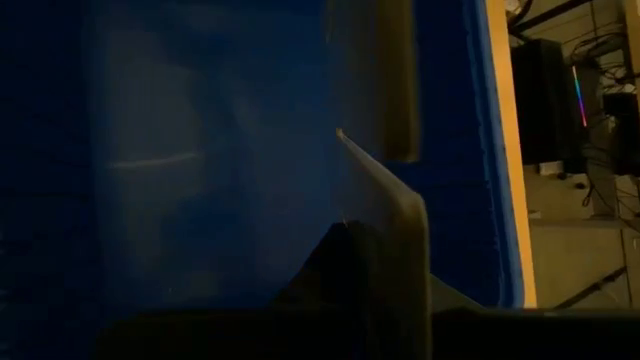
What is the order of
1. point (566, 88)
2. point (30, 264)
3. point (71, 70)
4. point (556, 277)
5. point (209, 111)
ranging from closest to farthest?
point (30, 264)
point (71, 70)
point (209, 111)
point (566, 88)
point (556, 277)

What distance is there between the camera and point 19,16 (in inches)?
9.23

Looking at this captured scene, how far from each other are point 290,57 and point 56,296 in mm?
379

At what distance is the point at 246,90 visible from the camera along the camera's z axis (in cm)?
43.6

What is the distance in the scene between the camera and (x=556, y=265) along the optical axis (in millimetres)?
2585

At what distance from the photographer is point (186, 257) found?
0.389 metres

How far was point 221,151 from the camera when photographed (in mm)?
418

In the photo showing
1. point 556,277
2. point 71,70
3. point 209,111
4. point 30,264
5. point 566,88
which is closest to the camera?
point 30,264

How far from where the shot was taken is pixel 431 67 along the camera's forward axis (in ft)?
1.310

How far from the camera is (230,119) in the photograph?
426 millimetres

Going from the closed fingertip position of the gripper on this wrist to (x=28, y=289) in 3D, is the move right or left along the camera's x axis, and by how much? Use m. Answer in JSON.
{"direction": "left", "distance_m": 0.207}

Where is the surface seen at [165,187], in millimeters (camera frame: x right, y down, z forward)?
(-189, 7, 388)

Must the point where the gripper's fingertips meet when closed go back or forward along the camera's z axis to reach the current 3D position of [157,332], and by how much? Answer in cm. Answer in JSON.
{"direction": "back", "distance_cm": 7.4}

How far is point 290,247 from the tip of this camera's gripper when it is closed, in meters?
0.345

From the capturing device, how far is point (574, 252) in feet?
9.046

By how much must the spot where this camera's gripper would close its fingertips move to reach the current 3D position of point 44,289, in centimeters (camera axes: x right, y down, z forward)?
(-21.2, 6.0, 12.2)

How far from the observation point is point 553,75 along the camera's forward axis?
1.573 metres

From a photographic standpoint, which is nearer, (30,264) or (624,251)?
(30,264)

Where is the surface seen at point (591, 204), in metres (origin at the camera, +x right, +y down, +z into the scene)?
(1.578, 0.135, 1.880)

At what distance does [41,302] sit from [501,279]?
1.324ft

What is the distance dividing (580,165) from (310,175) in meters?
2.070

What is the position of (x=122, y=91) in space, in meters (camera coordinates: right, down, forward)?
(-0.237, -0.106, 0.380)

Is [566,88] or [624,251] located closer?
[566,88]

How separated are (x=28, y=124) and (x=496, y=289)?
44.2cm

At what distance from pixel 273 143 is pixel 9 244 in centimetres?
29.1

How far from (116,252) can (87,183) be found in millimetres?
82

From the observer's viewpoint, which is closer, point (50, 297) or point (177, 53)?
point (50, 297)
